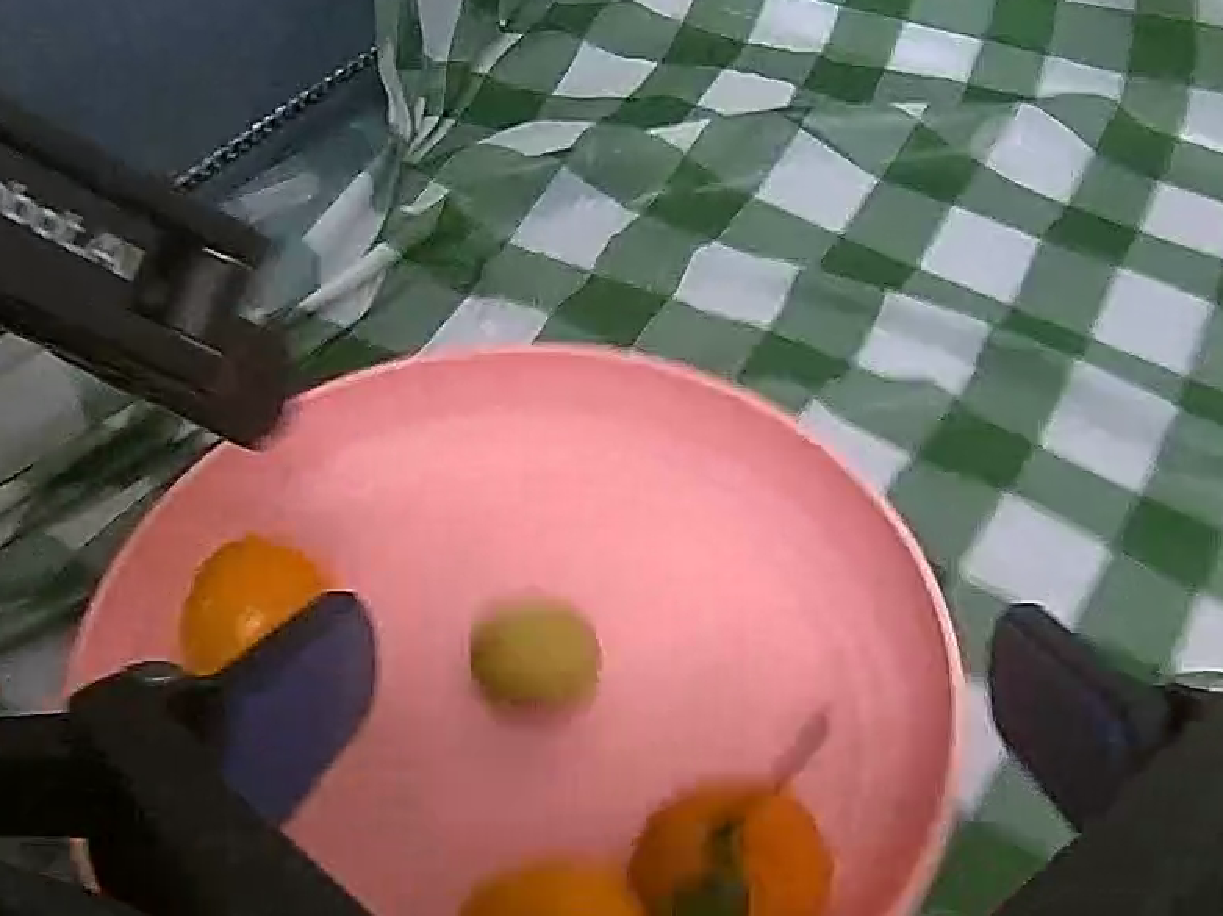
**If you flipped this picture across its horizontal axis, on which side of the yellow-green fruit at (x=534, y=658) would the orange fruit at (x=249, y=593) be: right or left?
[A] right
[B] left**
[B]

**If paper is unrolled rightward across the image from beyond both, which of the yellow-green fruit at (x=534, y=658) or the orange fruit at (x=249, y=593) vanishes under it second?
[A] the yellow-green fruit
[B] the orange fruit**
[A]

